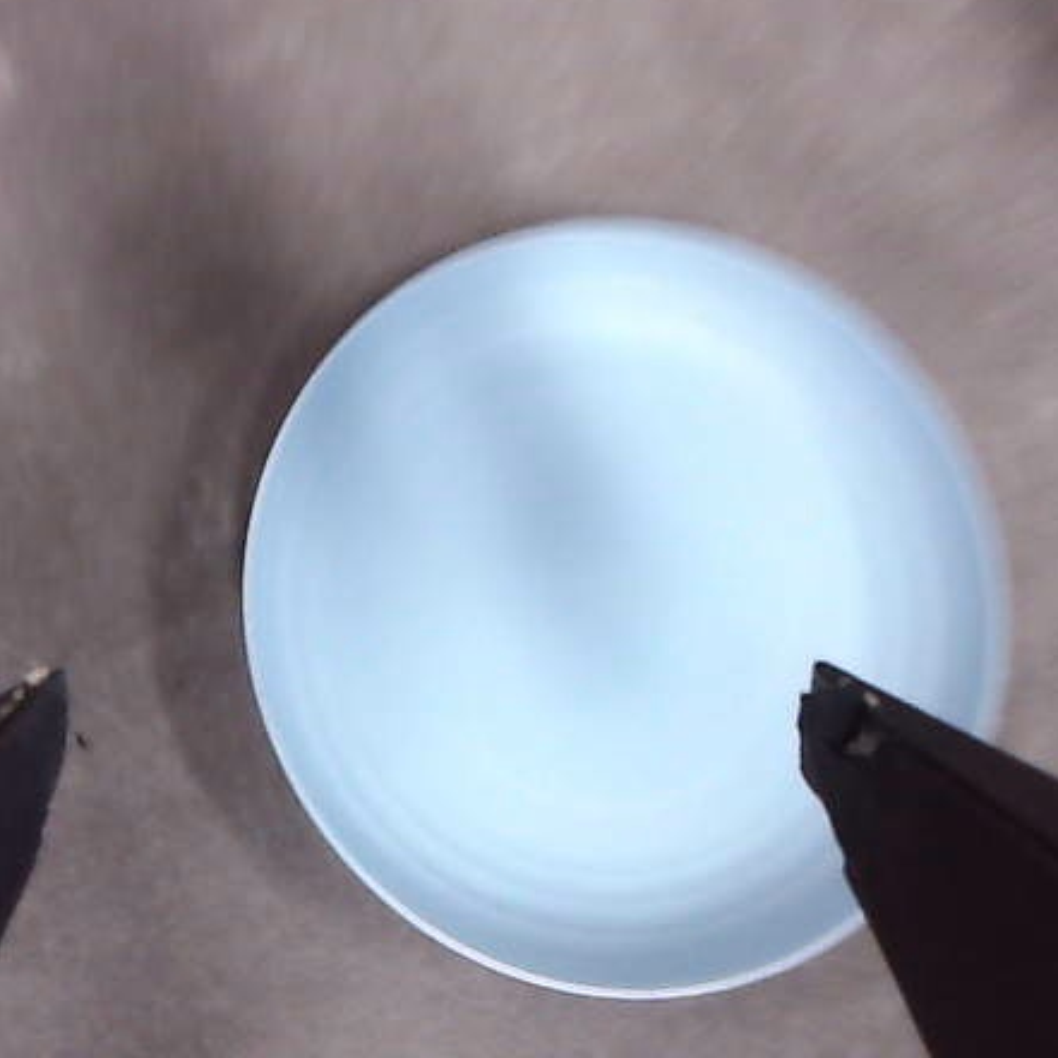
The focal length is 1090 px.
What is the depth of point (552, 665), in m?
0.31
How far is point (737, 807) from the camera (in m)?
0.30
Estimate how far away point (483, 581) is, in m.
0.31
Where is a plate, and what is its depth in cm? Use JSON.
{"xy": [624, 600], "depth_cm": 31.2}
